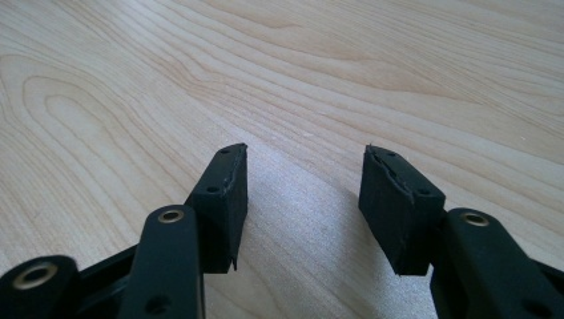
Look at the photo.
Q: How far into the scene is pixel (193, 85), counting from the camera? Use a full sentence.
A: Along the camera's viewing axis, pixel (193, 85) is 0.145 meters out.
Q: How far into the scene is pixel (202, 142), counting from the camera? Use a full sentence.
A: Along the camera's viewing axis, pixel (202, 142) is 0.125 meters out.
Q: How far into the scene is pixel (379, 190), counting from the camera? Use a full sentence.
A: Along the camera's viewing axis, pixel (379, 190) is 0.082 meters out.
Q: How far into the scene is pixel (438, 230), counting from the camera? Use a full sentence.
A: Along the camera's viewing axis, pixel (438, 230) is 0.069 meters out.
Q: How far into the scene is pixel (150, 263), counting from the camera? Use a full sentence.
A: Along the camera's viewing axis, pixel (150, 263) is 0.052 meters out.
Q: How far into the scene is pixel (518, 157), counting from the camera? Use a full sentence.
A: Along the camera's viewing axis, pixel (518, 157) is 0.123 meters out.
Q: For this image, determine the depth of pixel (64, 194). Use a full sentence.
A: By my estimate, pixel (64, 194) is 0.109 meters from the camera.
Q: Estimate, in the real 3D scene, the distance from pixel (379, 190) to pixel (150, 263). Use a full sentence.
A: The direct distance between pixel (379, 190) and pixel (150, 263) works out to 0.061 meters.
